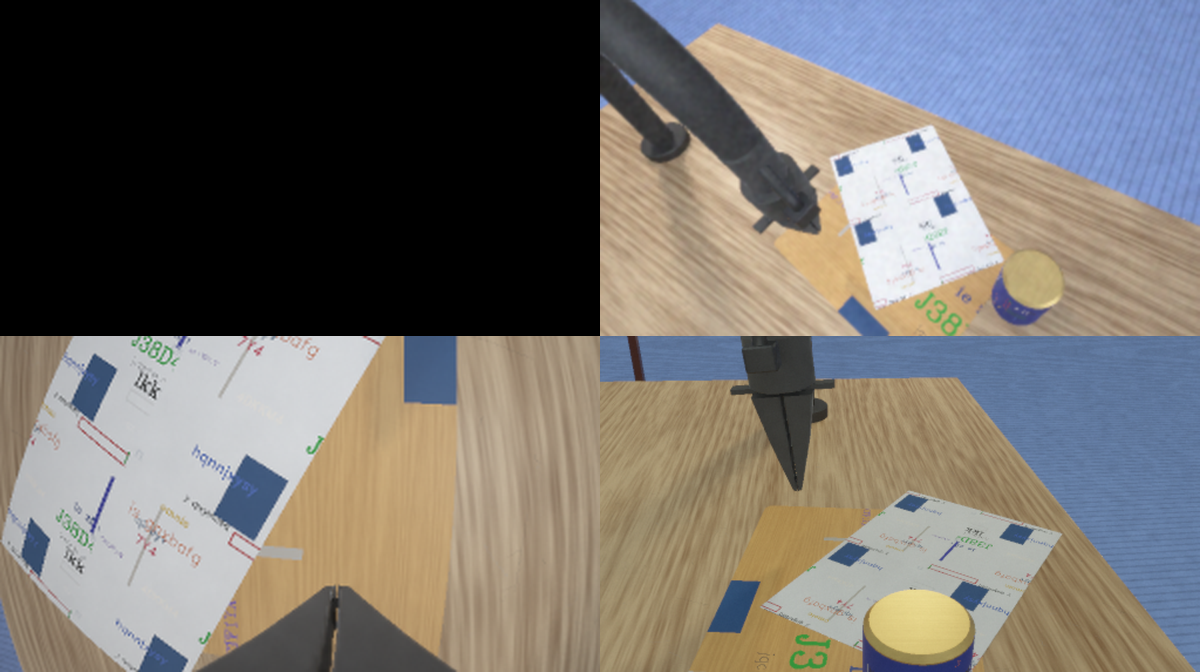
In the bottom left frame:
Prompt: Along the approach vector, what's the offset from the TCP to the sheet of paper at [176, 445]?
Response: Approx. 7.0cm.

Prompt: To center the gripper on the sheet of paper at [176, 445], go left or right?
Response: Going by the photo, left.

